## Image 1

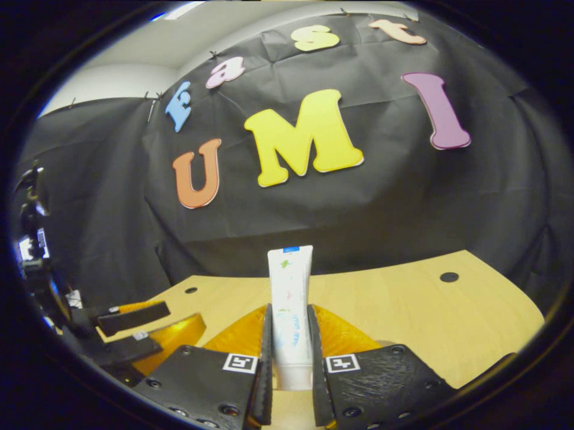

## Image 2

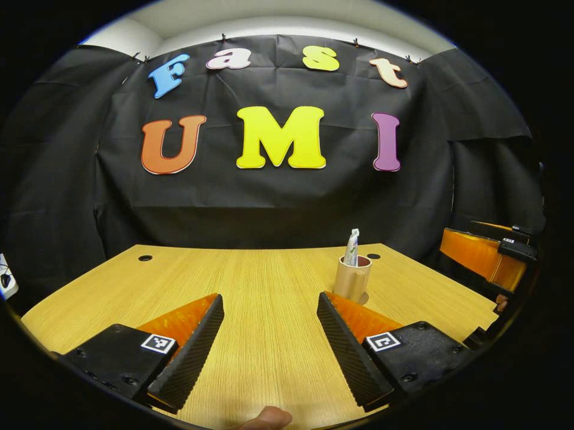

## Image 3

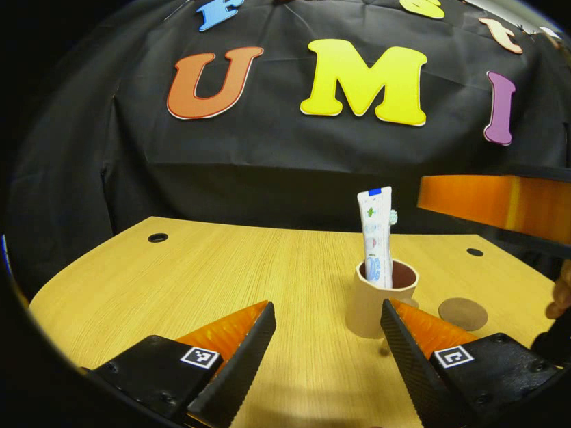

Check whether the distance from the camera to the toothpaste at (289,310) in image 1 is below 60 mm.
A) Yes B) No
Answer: B) No
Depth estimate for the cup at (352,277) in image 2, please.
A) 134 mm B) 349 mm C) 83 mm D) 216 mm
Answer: B) 349 mm
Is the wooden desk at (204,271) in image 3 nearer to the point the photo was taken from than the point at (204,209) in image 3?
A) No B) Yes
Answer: B) Yes
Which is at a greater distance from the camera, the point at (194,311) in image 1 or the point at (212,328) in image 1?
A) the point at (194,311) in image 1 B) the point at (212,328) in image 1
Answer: A) the point at (194,311) in image 1
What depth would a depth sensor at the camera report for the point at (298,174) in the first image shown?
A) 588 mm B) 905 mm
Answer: A) 588 mm
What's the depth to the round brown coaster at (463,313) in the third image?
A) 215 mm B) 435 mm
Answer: A) 215 mm
